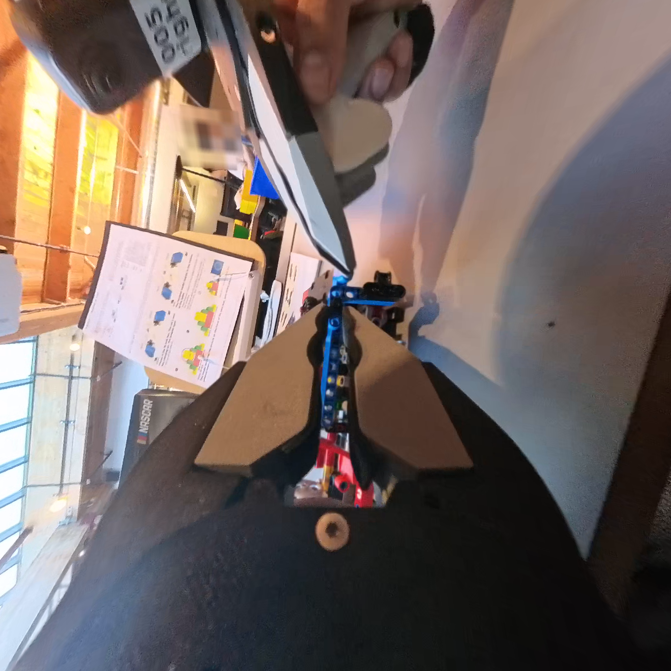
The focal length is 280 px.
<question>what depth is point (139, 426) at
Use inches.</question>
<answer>23.7 inches.</answer>
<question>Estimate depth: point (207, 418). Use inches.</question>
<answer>3.0 inches.</answer>
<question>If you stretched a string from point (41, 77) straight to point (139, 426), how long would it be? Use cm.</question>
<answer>578.0 centimetres.</answer>
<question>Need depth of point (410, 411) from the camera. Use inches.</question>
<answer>3.1 inches.</answer>
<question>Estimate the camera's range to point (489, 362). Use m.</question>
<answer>0.123 metres.</answer>
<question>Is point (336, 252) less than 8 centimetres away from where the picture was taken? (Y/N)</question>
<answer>N.</answer>
